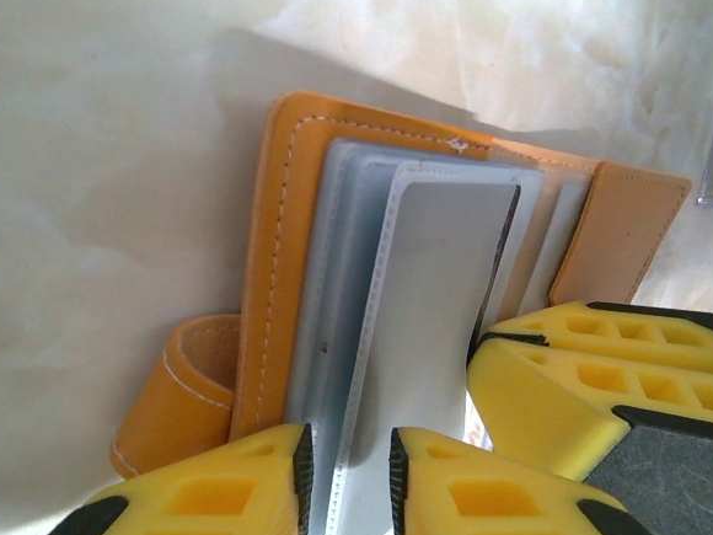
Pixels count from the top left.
- Say the depth of the card holder located at (284, 281).
A: 79 mm
B: 40 mm
- A
- The point at (103, 354) is how far from the camera?
A: 50 mm
B: 79 mm
- B
- What's the spatial distance between the card holder located at (284, 281) and the point at (103, 354)?
A: 32 mm
B: 64 mm
- A
- Range to the point at (370, 279)?
A: 139 mm
B: 83 mm
- B
